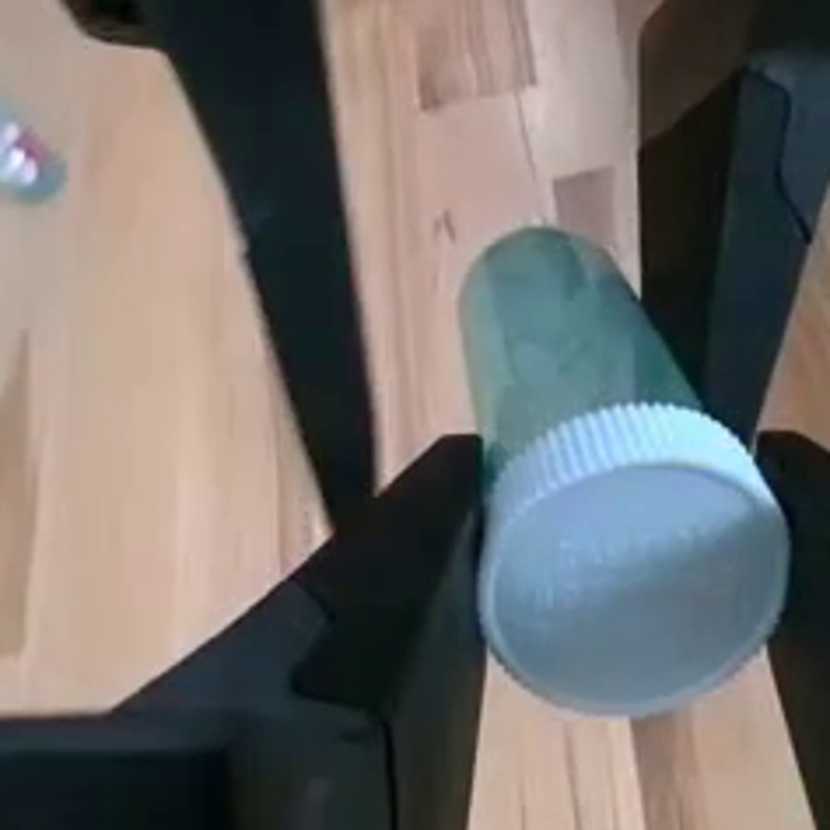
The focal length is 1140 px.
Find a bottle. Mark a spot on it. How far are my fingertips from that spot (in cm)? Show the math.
Where the fingertips would meet: at (641, 479), depth ≈ 10.9 cm
Bottle: at (632, 551), depth ≈ 9.0 cm
Forward = object depth - fingertip depth = 9.0 - 10.9 = -1.9 cm
Right of the fingertips ≈ -0.3 cm
Down from the fingertips ≈ 0.3 cm
Total distance = √(forward² + right² + down²) = √((-1.9)² + (-0.3)² + 0.3²) = 1.9 cm
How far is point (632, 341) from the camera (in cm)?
11.6
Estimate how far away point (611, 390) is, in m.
0.105
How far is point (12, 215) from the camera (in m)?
0.420
